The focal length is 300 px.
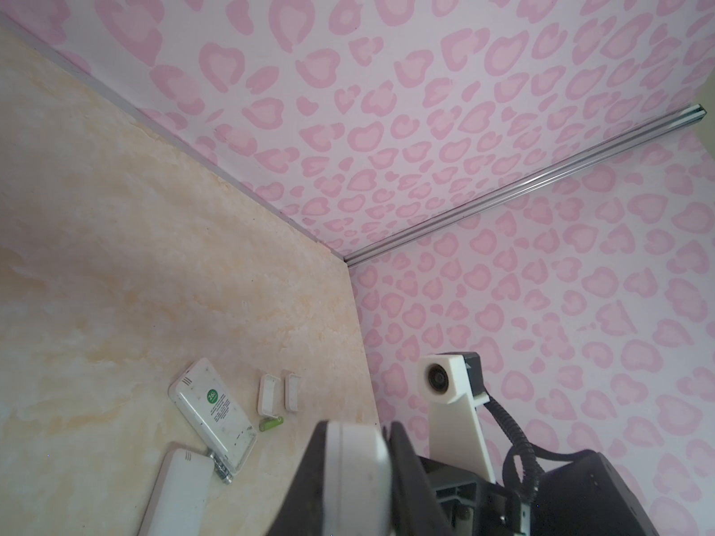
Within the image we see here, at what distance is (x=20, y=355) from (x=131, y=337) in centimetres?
8.2

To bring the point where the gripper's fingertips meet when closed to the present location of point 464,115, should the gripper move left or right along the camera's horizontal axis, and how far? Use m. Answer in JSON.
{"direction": "right", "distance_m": 0.213}

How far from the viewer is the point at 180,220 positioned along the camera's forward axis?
41.6 cm

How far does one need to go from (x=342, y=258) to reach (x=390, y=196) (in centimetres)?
29.3

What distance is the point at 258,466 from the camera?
0.401 m

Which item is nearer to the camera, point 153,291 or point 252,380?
point 153,291

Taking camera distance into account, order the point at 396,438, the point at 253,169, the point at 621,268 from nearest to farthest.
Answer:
the point at 396,438 < the point at 253,169 < the point at 621,268

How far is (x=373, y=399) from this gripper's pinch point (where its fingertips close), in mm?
761

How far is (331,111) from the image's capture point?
0.517m

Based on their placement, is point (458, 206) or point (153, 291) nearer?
point (153, 291)

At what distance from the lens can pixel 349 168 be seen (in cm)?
64.4

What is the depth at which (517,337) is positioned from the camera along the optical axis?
77.9cm

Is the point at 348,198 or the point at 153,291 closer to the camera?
the point at 153,291

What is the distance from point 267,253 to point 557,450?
772 mm

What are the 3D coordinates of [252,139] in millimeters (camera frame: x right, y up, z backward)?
(-183, 210, -525)

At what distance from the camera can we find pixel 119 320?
1.001ft

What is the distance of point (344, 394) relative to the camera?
66.8 centimetres

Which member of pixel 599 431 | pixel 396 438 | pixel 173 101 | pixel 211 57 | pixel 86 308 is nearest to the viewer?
pixel 396 438

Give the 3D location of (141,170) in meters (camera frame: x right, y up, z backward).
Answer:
(-0.278, 0.117, -0.387)

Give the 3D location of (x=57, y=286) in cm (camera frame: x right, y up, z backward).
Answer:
(-26.8, -1.6, -26.8)

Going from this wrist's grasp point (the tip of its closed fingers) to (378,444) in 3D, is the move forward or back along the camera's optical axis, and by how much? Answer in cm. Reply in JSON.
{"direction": "back", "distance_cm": 2.0}

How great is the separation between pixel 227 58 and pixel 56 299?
0.337 meters

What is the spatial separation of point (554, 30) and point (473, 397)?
57.3 cm

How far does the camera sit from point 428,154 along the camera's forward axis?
2.186 feet

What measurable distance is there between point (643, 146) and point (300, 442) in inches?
40.13

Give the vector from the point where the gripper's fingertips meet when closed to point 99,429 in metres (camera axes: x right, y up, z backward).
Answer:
(-0.225, -0.081, -0.168)

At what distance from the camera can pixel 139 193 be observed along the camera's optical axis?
0.373m
